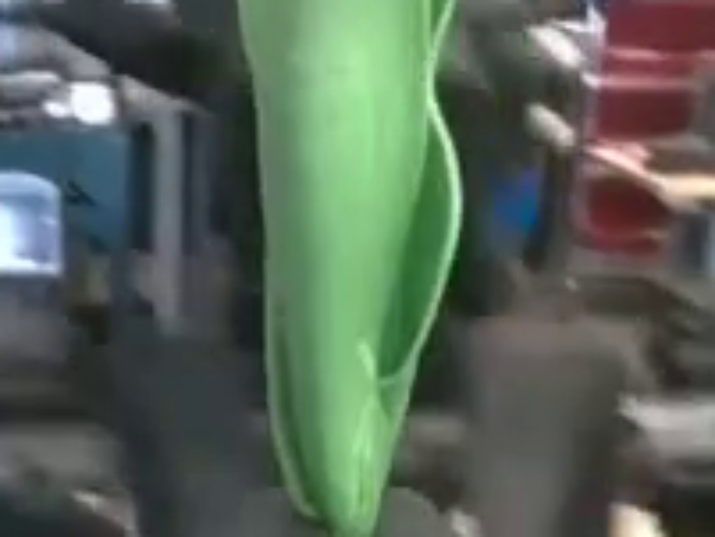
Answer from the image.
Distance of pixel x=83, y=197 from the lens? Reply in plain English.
It's about 2528 millimeters away.

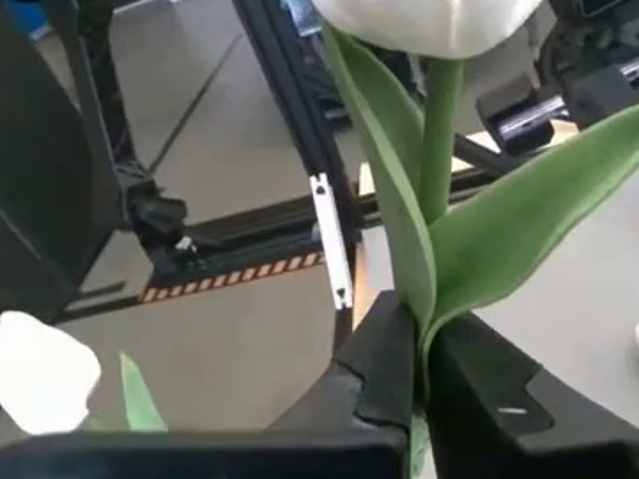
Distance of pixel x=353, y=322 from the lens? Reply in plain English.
It's about 600 millimeters away.

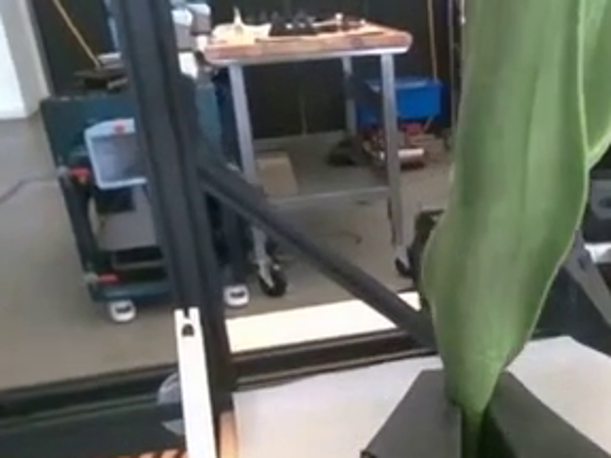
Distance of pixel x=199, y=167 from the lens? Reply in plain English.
It's about 551 millimeters away.

